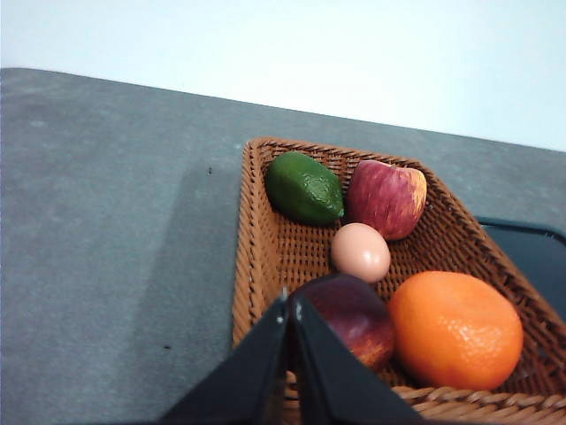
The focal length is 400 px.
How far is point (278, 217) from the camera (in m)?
0.382
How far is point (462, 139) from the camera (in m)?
0.776
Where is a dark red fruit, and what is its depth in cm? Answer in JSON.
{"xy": [353, 318], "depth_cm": 20.7}
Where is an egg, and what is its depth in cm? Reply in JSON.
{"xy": [360, 251], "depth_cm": 30.1}
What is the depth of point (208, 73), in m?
0.685
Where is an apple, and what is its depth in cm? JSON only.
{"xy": [386, 197], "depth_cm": 34.4}
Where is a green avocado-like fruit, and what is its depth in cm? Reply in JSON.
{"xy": [305, 186], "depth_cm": 35.7}
